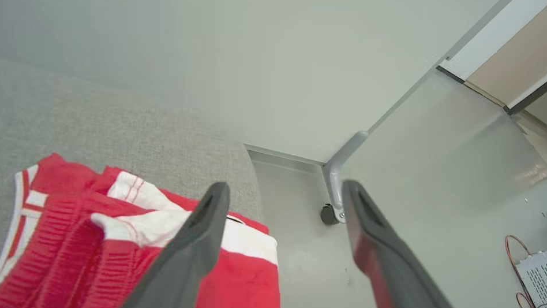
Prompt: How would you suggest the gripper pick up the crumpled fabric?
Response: Pinch a raised fold and lift gently

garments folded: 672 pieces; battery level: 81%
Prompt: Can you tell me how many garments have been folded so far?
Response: So far, 672 pieces have been folded.

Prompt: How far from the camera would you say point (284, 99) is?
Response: 71.1cm.

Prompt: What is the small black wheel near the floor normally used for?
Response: Letting furniture roll around

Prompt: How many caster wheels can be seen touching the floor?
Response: One

